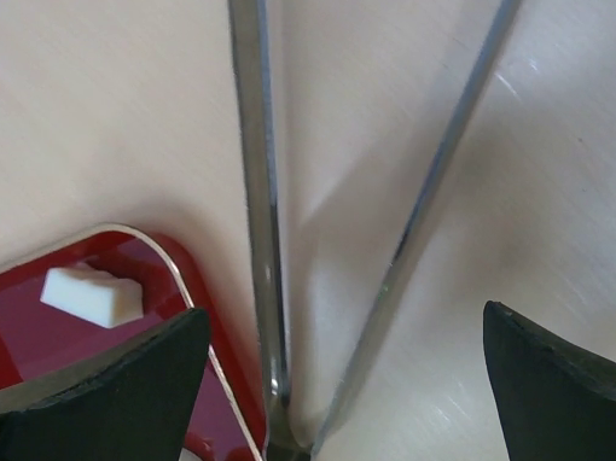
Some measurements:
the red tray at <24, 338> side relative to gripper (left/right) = left
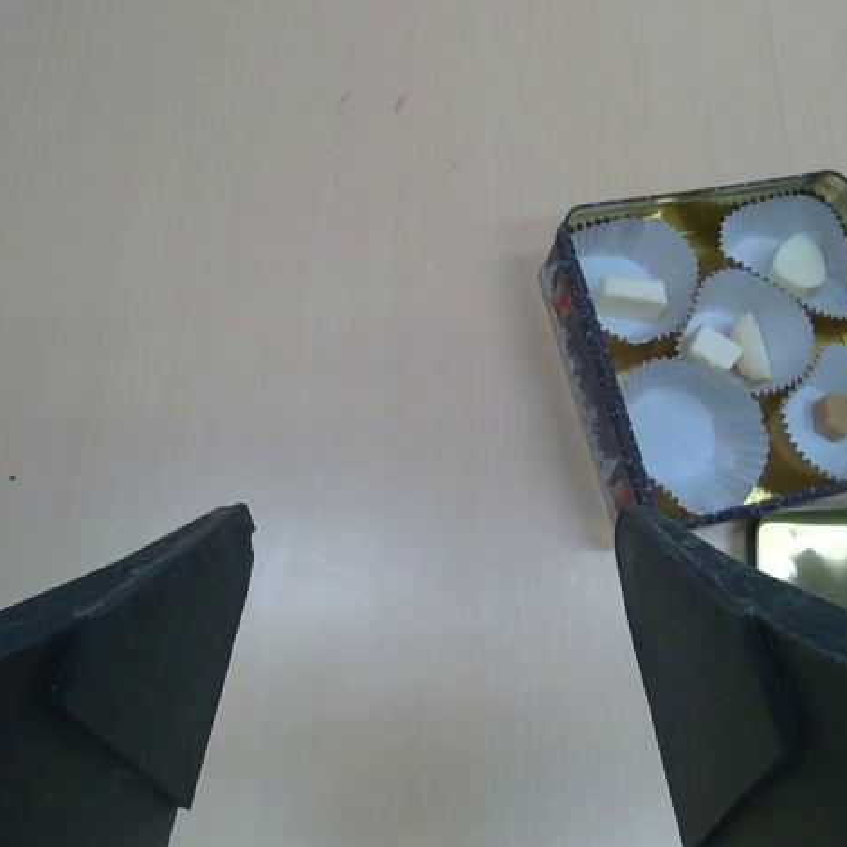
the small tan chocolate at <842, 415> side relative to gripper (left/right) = right
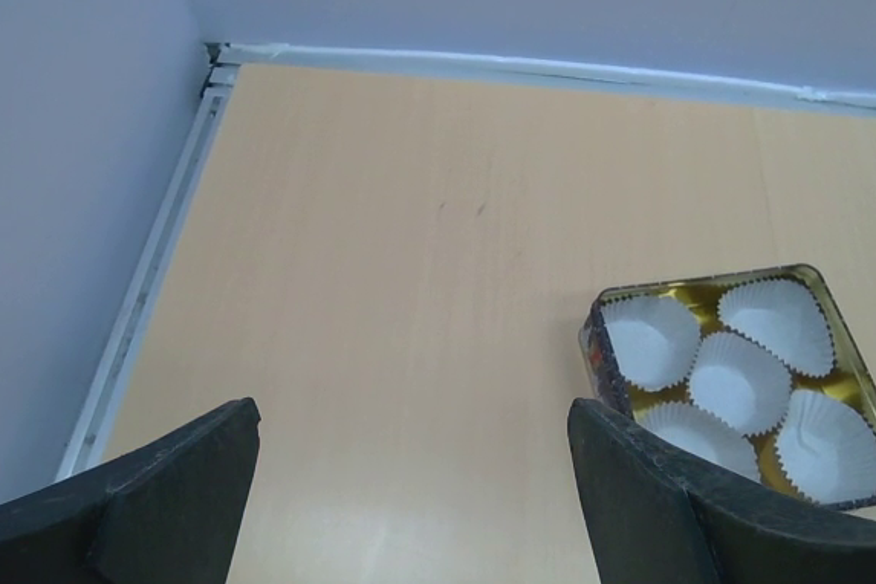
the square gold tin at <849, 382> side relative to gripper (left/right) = right
